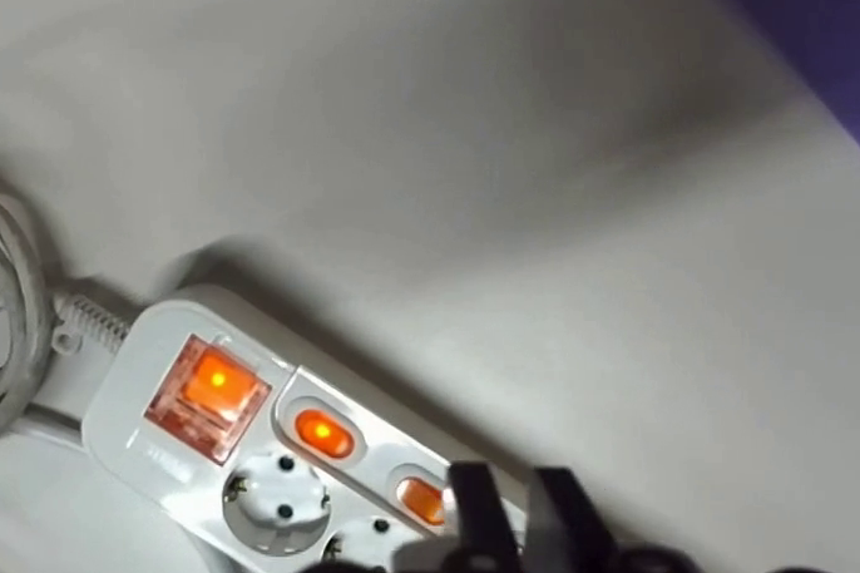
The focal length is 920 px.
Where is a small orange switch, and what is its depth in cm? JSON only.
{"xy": [324, 434], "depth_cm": 31.6}
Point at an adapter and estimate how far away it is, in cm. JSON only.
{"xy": [240, 428], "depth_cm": 31.9}
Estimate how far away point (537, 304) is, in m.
0.330
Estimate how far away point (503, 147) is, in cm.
31.7
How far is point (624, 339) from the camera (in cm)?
33.0
